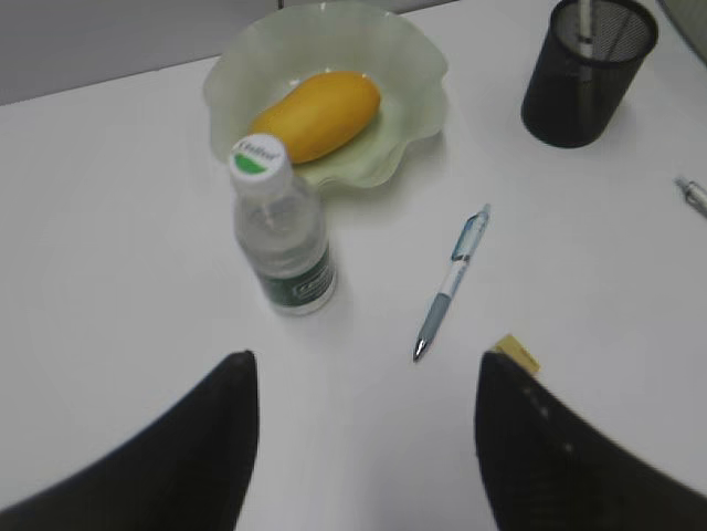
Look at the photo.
(1) What would you say the width of the bottle located at [281, 231] is?
Solution: 0.055 m, roughly.
(2) how far is the pen located at [475, 226] from the bottle located at [281, 231] in real life
Solution: Around 0.189 m.
